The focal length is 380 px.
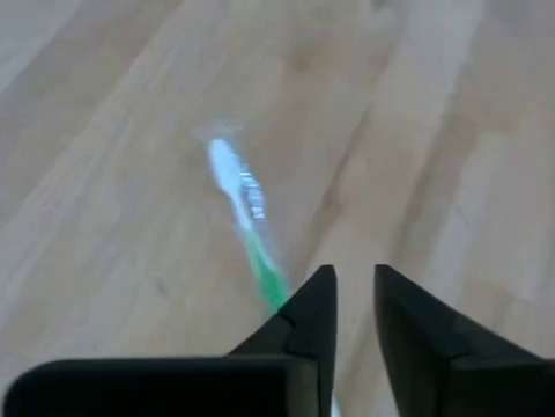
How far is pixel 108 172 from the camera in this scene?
215 millimetres

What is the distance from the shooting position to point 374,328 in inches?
7.75

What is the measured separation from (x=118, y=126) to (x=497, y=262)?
236mm

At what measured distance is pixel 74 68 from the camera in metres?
0.233

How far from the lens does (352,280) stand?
0.204 meters

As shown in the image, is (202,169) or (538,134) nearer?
(202,169)

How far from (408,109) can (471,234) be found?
0.090m

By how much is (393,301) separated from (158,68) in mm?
211

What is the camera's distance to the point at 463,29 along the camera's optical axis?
26.2 centimetres

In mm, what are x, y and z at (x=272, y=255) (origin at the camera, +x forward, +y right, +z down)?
(206, -2, 26)

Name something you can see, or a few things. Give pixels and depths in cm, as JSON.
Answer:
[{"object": "green toothbrush", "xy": [248, 226], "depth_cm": 21.0}]

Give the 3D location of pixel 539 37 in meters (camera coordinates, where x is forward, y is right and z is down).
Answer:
(0.265, 0.200, -0.131)

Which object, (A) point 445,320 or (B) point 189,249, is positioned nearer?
(A) point 445,320

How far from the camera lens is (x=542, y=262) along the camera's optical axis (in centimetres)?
21.2

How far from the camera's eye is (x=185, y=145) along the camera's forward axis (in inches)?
8.75

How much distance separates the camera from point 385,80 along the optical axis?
24.4 cm
